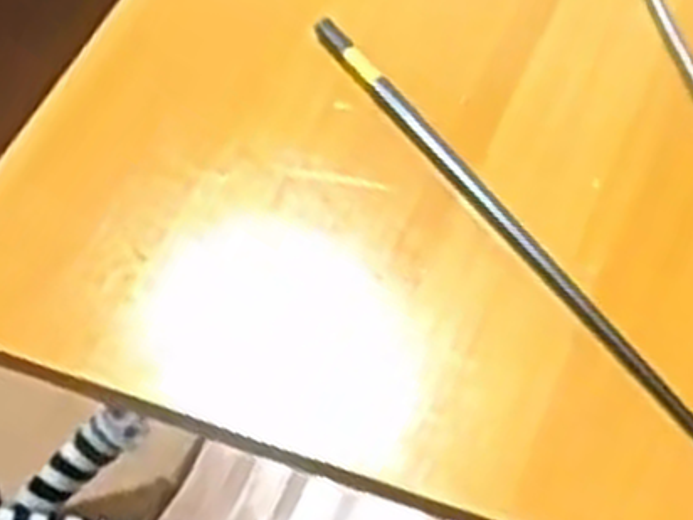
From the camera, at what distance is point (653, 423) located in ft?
1.357

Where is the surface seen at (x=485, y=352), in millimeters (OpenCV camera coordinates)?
(46, 30, 440)

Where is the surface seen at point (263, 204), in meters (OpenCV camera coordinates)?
(-0.029, -0.020, 0.483)

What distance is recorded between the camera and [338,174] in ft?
1.594

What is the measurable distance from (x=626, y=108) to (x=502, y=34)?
0.061m

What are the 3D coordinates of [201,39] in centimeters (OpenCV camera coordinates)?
(-5.4, -8.4, 52.4)

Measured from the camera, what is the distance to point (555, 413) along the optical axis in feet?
1.392

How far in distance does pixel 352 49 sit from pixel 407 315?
0.118 meters

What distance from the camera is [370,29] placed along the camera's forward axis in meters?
0.523

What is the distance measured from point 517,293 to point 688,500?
9.1 cm

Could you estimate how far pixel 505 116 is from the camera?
0.494m

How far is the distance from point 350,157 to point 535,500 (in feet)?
0.478

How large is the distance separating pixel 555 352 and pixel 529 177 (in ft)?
0.241

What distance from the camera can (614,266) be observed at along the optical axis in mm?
452

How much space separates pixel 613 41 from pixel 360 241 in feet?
0.425

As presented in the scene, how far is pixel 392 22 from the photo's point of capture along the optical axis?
524mm

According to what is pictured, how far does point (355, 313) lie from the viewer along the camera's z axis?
0.457 metres

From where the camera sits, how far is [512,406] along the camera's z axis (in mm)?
430
